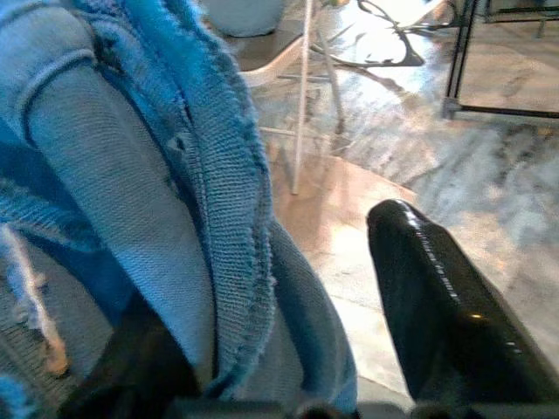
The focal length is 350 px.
Query: In the actual world, the spot at pixel (443, 202) is how far from the blue cloth at pixel (132, 175) (cm)? Just the number.
Result: 100.1
Query: Estimate how far from the lens the spot at pixel (412, 175) is. Measure in cm. Just the number.
Result: 103.6
Query: The spot at pixel (338, 127) from the spot at pixel (85, 229), distance (cm)? Just the number.
Result: 125.2
Query: As seen in the photo, which lies farther from the camera: the blue cloth at pixel (132, 175) or the spot at pixel (443, 202)?
Result: spot at pixel (443, 202)
Query: Tell me how much more distant the spot at pixel (338, 127) is than the spot at pixel (482, 152). Measure in cm. Just the number.
Result: 23.1
